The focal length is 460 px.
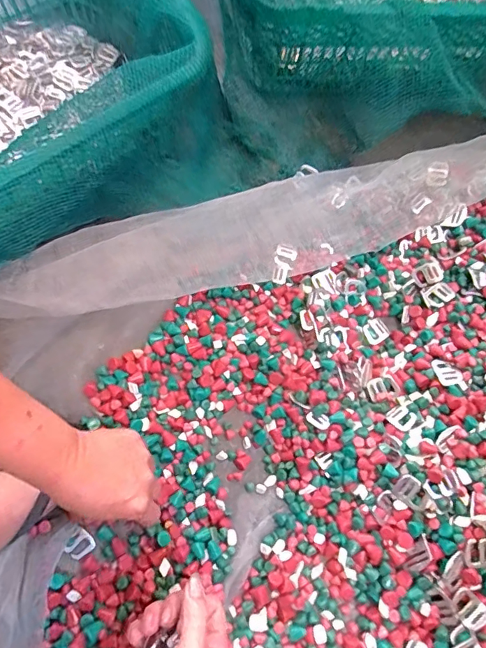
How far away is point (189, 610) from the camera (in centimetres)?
34.9

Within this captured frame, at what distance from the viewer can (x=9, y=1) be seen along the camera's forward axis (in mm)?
613

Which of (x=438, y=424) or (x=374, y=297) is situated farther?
(x=374, y=297)

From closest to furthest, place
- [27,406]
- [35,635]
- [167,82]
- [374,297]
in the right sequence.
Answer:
[27,406], [35,635], [167,82], [374,297]

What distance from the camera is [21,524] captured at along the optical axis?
426 millimetres

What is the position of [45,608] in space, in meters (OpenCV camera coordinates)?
(-0.178, 0.257, 0.417)

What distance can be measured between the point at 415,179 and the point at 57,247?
45.1 cm

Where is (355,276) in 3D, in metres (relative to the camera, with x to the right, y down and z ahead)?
(0.139, -0.059, 0.567)

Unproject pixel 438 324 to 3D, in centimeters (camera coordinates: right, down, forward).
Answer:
(23.3, 0.0, 54.7)

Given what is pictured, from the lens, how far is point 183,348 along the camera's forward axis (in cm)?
52.6

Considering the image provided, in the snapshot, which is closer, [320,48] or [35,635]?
[35,635]

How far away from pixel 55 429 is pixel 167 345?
0.583 feet

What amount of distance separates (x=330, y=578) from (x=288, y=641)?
2.69 inches

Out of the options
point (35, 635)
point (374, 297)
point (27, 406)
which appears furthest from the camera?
point (374, 297)

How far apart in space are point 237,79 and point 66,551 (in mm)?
628

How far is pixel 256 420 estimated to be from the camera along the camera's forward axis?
1.676 ft

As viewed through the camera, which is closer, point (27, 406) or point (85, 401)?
point (27, 406)

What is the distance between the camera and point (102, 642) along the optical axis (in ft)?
1.345

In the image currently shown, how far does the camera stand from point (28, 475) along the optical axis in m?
0.352

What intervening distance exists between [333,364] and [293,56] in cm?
42.7

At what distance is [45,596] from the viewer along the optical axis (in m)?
0.420

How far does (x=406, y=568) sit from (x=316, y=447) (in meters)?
0.139

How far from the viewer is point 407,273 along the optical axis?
1.896 ft
